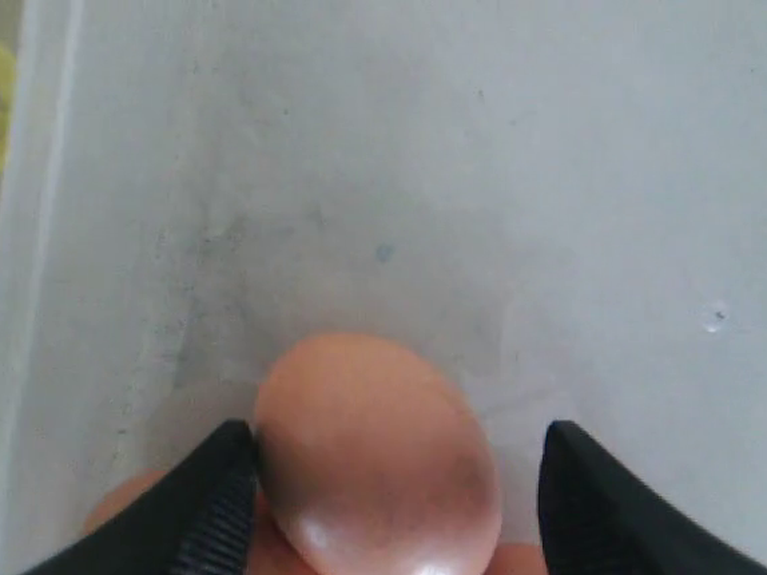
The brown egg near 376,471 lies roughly 1.1 centimetres from the fingertips.
